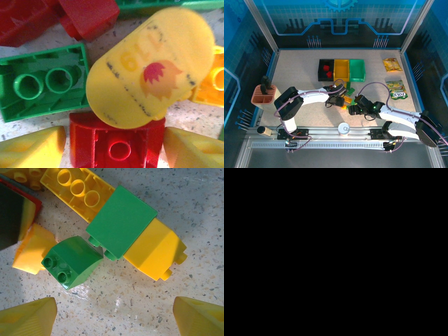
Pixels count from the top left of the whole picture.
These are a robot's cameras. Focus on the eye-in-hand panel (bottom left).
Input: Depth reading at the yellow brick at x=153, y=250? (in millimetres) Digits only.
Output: 84
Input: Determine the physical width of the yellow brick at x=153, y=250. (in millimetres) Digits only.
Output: 31
